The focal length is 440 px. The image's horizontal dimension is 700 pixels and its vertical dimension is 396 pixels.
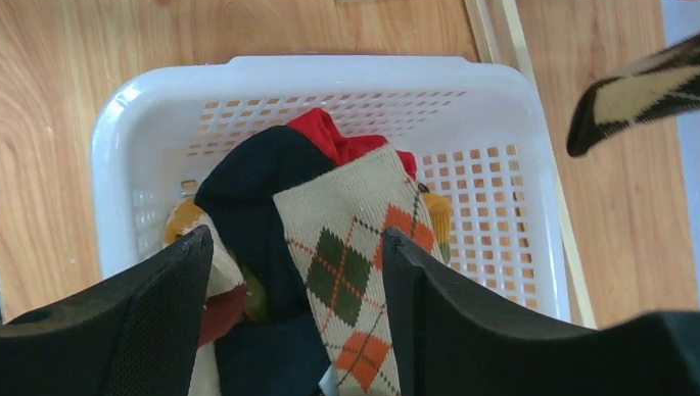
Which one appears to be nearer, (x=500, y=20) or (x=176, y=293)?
(x=176, y=293)

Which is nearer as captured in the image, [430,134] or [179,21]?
[179,21]

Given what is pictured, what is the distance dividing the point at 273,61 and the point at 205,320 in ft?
0.41

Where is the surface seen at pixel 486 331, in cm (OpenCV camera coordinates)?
(1.9, 1.8, 6.3)

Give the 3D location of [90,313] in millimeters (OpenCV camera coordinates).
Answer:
(-44, 20, 72)

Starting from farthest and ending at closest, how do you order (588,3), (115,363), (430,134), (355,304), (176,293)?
(588,3)
(430,134)
(355,304)
(176,293)
(115,363)

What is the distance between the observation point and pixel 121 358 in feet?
0.24

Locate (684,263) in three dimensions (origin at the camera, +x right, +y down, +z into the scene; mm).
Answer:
(408, 80, 572)

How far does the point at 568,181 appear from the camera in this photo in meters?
0.47

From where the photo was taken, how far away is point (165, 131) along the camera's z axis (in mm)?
202

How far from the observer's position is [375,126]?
300 millimetres

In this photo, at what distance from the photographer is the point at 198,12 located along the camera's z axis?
0.28m

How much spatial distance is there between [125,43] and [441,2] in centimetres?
26.7

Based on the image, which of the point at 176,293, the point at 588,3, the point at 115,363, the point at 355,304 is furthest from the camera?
the point at 588,3

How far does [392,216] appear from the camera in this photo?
0.752 feet

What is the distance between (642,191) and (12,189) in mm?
607

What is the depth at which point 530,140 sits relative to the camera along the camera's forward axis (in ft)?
0.95

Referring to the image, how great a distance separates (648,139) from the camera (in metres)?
0.54

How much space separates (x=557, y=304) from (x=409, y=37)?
23.3 centimetres

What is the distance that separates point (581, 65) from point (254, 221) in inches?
16.65

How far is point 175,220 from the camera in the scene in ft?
0.73

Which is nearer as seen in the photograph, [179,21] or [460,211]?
[179,21]

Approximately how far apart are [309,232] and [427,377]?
0.14 m
